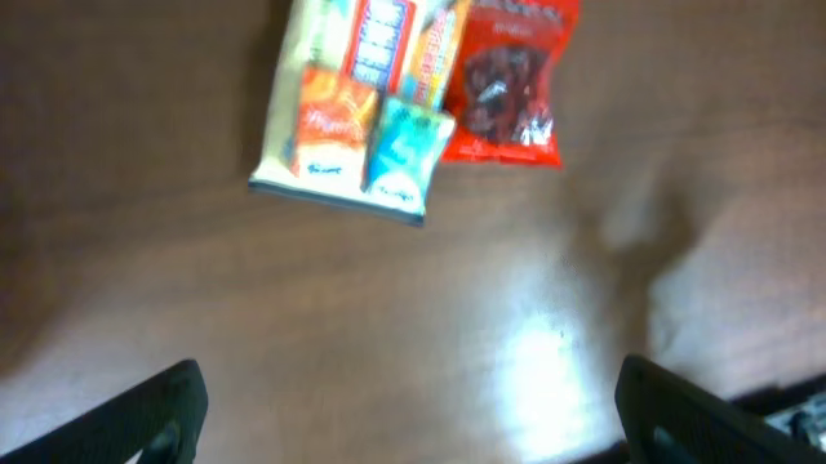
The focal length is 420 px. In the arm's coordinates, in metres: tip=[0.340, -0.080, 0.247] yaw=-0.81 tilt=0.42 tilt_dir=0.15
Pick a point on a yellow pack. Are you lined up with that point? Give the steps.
Yellow pack: pixel (355, 108)
Where the gripper would land: (333, 238)
Offset right in the image: about 0.013 m
Offset up in the image: about 0.097 m
Image right, in the arm's axes = (cos(yaw), sin(yaw)) = (cos(-0.81), sin(-0.81)) = (0.689, -0.724)
Image up, in the arm's axes = (-sin(yaw), cos(yaw)) = (0.724, 0.689)
Move = offset right * image right + offset up * image up = 0.013 * (0.689, -0.724) + 0.097 * (0.724, 0.689) = (0.079, 0.057) m
New position = tip + move = (0.340, -0.080) + (0.079, 0.057) = (0.419, -0.023) m
Length of the move = sqrt(0.079^2 + 0.057^2) = 0.097 m
Lined up (within 0.02 m)? 0.097 >= 0.02, so no
